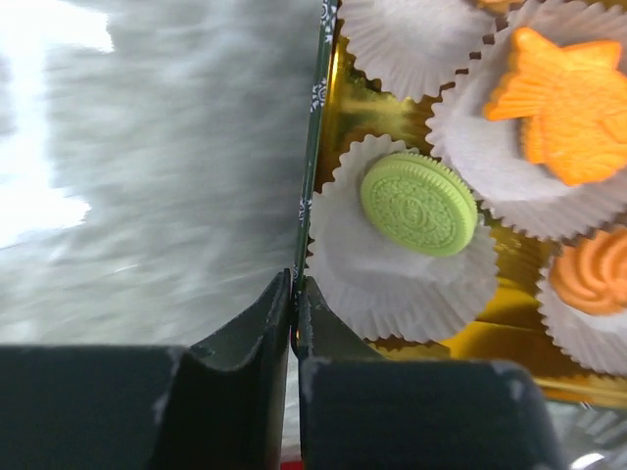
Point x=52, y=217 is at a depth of 137 mm.
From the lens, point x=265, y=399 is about 77 mm away.
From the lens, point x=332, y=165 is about 145 mm away.
